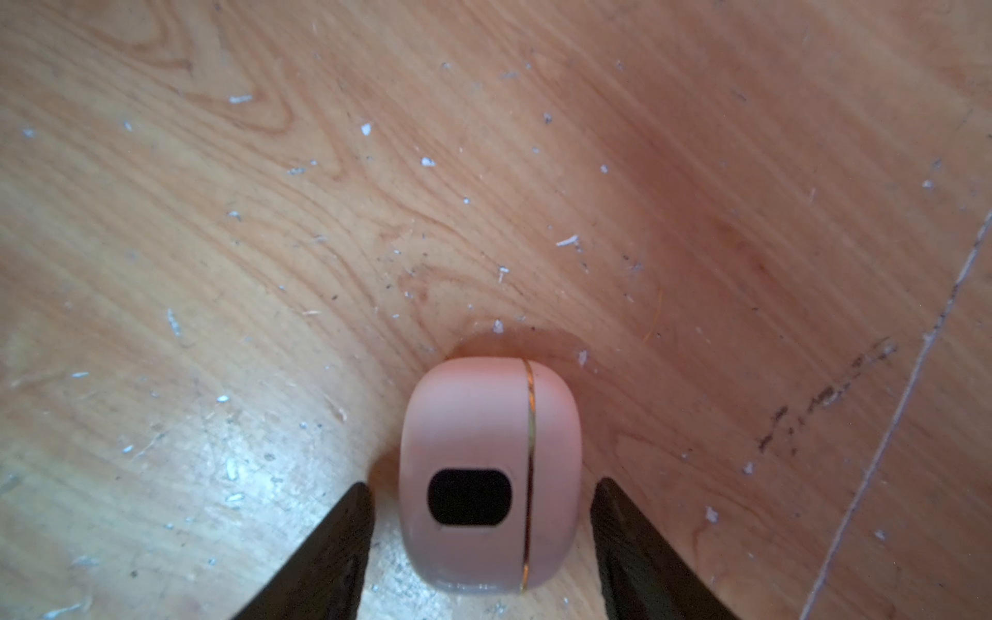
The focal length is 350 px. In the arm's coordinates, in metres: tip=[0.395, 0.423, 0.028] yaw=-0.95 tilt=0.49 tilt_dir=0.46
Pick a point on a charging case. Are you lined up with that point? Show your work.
Charging case: pixel (491, 448)
Going straight down, the gripper lands at: (480, 497)
Gap right in the image ≈ 0.001 m
Gap up in the image ≈ 0.019 m
Image right, in the arm's axes = (cos(yaw), sin(yaw)) = (cos(-0.95), sin(-0.95)) = (0.582, -0.813)
Image up, in the arm's axes = (-sin(yaw), cos(yaw)) = (0.813, 0.582)
Move = gap right × image right + gap up × image up = 0.001 × (0.582, -0.813) + 0.019 × (0.813, 0.582) = (0.016, 0.010) m
Target = tip + move = (0.395, 0.423) + (0.016, 0.010) = (0.411, 0.433) m
Distance to move = √(0.016² + 0.010²) = 0.019 m
Lined up (within 0.02 m)? 0.019 < 0.02, so yes
